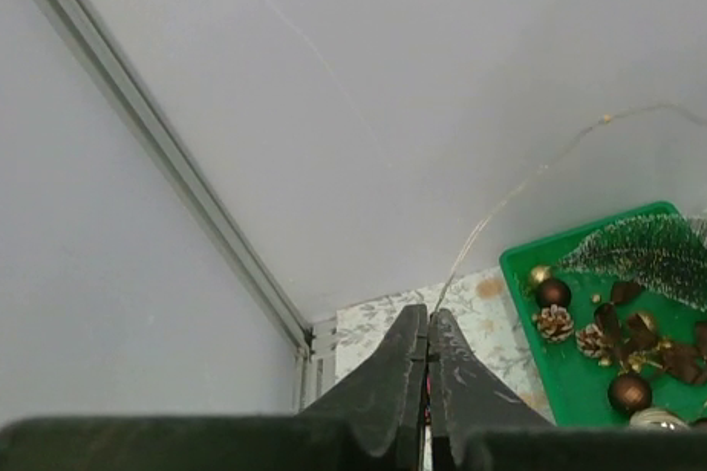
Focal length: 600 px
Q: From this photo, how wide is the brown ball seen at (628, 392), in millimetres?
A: I'd say 47 millimetres.
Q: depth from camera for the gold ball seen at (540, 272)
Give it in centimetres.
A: That's 81.9 centimetres.
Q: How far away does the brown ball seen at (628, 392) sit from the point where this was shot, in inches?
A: Approximately 25.5 inches.
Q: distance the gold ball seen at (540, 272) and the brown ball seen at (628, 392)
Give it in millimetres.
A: Just about 218 millimetres.
